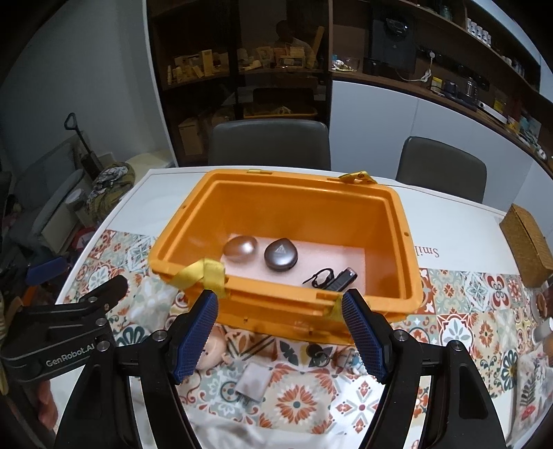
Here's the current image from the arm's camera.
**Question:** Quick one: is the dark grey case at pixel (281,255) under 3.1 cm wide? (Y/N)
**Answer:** N

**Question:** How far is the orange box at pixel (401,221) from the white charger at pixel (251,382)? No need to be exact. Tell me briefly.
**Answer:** Around 28 cm.

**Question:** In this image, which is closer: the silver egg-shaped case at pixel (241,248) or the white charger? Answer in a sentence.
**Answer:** The white charger is in front.

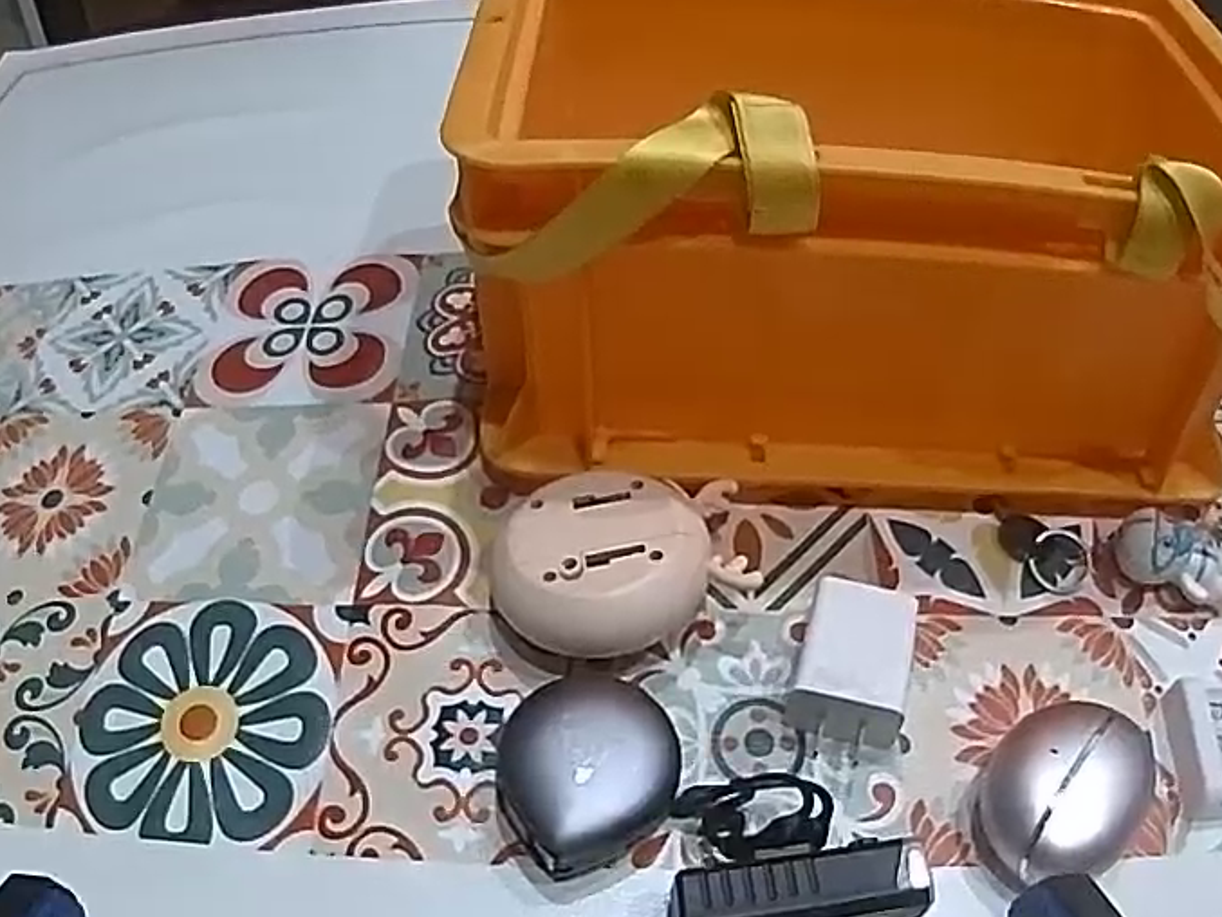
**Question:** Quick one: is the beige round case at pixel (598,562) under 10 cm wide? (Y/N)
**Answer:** Y

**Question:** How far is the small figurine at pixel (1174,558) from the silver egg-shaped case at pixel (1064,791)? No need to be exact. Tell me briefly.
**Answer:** Around 11 cm.

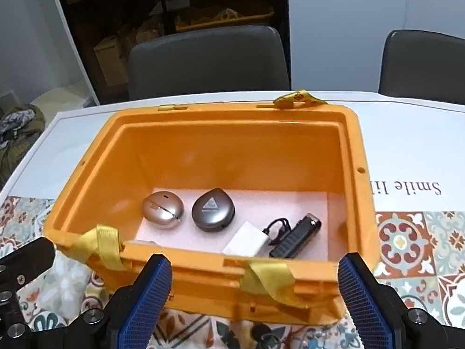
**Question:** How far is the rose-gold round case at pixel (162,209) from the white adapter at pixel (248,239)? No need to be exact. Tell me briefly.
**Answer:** Around 13 cm.

